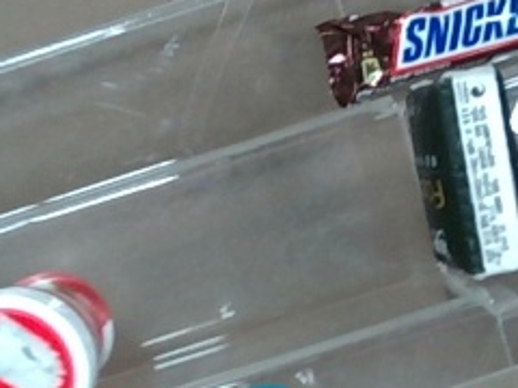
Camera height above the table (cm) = 44.1
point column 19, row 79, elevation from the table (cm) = 0.0
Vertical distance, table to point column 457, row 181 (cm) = 14.1
